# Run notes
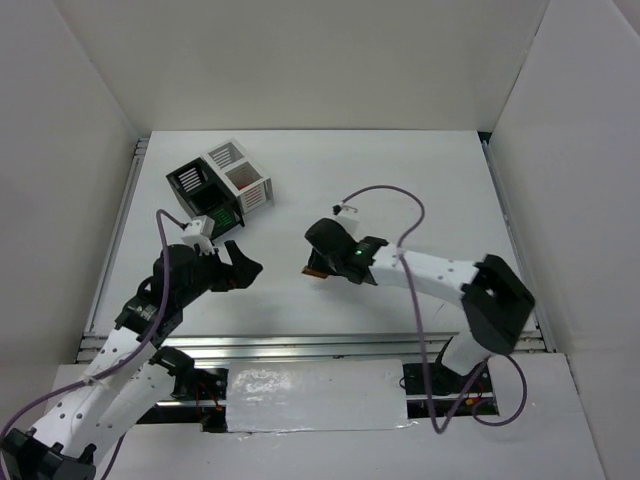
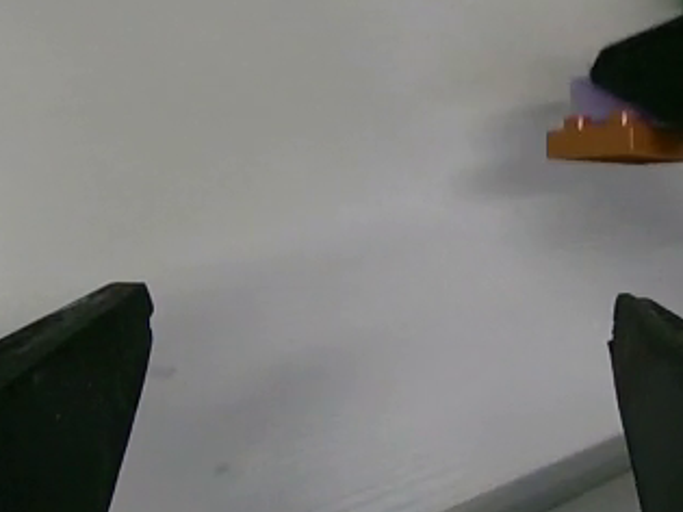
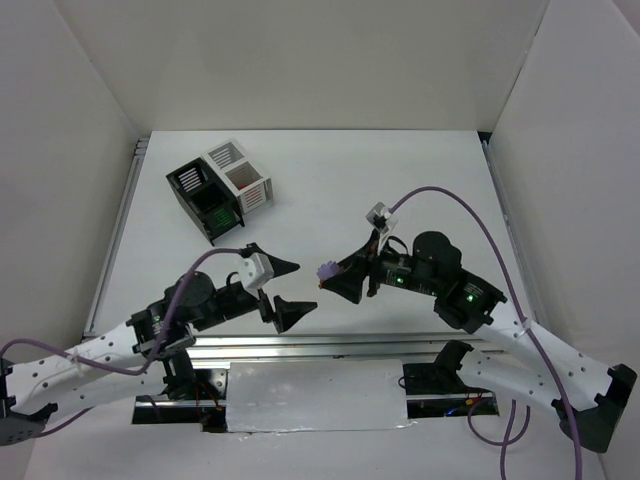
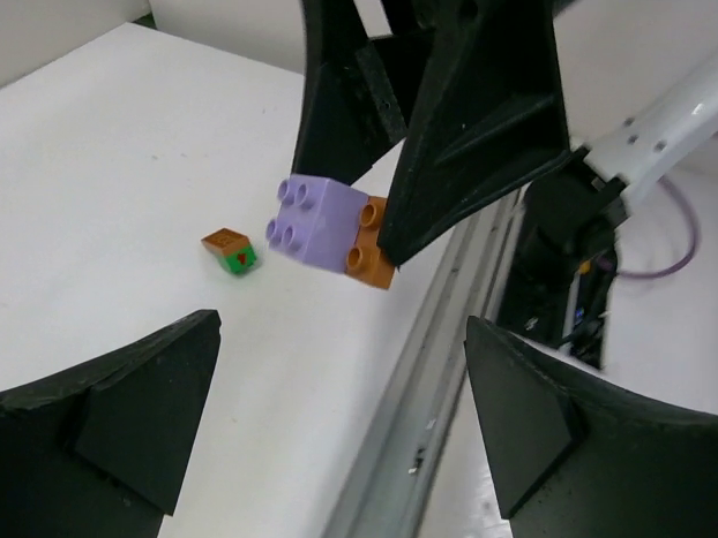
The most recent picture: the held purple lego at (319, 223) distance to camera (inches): 6.3
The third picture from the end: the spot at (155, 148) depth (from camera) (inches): 11.8
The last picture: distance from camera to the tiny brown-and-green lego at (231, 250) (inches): 18.3
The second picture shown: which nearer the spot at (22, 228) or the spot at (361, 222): spot at (22, 228)
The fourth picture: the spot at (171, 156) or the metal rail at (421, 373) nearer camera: metal rail at (421, 373)
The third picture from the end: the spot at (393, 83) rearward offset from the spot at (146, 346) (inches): 7.4
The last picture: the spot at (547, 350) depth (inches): 17.8
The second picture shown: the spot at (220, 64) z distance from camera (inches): 12.3
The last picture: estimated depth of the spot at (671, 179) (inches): 25.6
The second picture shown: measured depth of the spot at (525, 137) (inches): 14.7
